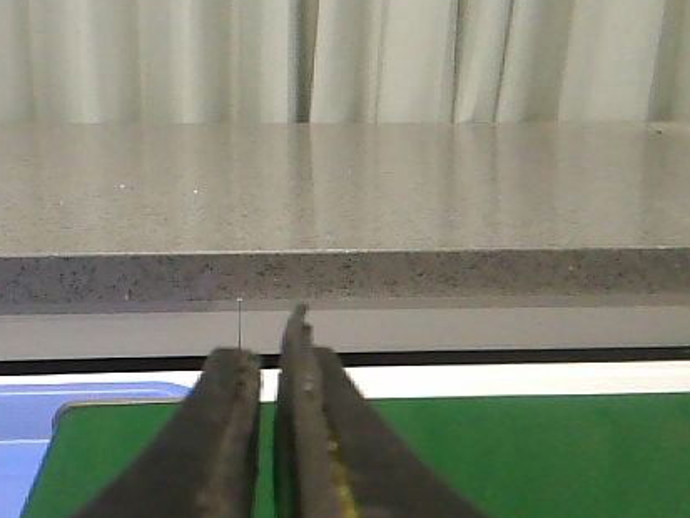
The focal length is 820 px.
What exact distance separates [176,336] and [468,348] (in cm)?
22.8

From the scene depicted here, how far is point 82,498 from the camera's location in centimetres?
36.5

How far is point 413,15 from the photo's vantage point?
1172mm

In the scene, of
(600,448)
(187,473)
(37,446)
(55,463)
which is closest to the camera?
(187,473)

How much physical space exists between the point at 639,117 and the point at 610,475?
0.97m

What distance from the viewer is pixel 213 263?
60.4 cm

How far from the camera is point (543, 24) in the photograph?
3.993 ft

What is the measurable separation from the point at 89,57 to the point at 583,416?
2.992 feet

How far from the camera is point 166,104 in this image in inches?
46.58

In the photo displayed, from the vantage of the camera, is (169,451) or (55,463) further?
(55,463)

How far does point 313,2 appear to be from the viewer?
116.7 centimetres

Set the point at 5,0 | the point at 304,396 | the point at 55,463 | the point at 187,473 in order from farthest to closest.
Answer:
the point at 5,0
the point at 55,463
the point at 304,396
the point at 187,473

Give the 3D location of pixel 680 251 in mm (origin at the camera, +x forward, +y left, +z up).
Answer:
(643, -250, 7)

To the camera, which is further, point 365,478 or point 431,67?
point 431,67

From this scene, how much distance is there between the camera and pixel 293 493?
0.09m

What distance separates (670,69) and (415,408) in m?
1.02

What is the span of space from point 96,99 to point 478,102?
562 millimetres

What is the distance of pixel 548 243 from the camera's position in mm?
641

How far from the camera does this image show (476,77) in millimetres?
1215

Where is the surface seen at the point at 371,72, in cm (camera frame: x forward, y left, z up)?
(121.7, -4.0, 27.8)

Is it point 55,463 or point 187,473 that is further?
point 55,463

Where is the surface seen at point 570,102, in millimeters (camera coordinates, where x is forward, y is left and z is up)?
(1284, -344, 241)
